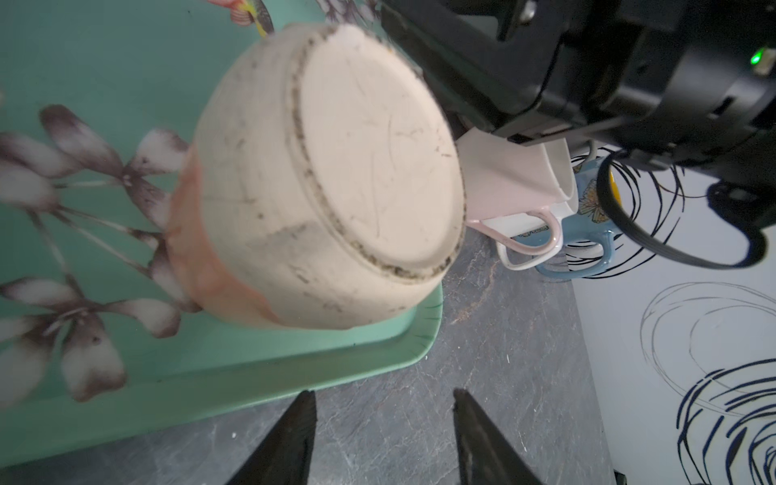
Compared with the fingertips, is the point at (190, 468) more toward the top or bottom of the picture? Bottom.
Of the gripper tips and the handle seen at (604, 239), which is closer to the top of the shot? The handle seen at (604, 239).
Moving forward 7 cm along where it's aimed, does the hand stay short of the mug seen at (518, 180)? Yes.
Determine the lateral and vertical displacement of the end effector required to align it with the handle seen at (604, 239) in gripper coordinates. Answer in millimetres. 248 mm to the right and 45 mm down.
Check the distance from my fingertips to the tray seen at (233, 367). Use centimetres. 7.3 cm.
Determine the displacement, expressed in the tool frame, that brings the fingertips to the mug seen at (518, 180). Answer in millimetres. 96 mm to the right, 39 mm up and 131 mm forward.
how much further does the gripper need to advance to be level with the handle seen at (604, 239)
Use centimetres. 21.3 cm.
